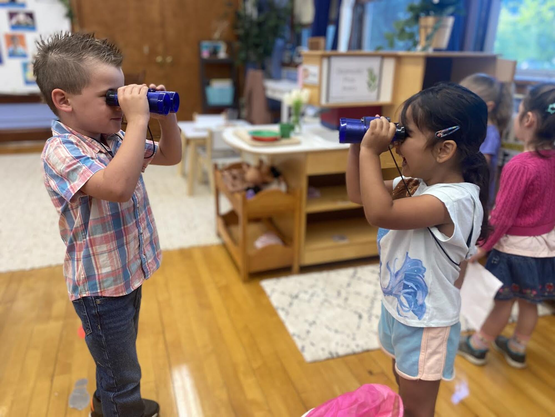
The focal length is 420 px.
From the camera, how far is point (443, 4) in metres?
2.14

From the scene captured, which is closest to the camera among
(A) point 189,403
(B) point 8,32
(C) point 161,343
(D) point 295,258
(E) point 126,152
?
(E) point 126,152

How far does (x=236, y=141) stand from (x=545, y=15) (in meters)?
1.88

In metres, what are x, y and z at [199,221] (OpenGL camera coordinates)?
(-0.55, -0.09, -3.00)

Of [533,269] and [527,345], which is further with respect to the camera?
[527,345]

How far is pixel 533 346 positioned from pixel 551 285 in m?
0.44

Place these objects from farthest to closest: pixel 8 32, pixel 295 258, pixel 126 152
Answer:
pixel 8 32, pixel 295 258, pixel 126 152

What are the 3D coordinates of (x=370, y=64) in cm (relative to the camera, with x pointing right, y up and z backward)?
(48, 75, -218)

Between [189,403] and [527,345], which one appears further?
[527,345]

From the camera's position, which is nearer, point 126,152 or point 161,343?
point 126,152

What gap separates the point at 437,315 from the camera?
94cm

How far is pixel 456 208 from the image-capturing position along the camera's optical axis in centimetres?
84

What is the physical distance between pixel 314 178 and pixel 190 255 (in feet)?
2.89

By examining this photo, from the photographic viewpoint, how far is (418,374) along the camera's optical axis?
0.98 metres

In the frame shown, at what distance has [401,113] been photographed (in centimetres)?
90

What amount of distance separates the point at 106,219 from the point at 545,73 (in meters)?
2.52

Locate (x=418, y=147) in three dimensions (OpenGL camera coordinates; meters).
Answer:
(0.29, 0.12, -0.86)

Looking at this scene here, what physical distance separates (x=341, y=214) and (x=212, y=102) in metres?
3.45

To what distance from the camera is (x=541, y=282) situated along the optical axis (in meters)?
1.48

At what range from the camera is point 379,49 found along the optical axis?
2.34 meters

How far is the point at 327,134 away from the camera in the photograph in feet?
7.65

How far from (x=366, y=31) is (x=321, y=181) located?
190 centimetres

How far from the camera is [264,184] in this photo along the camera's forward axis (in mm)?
2293
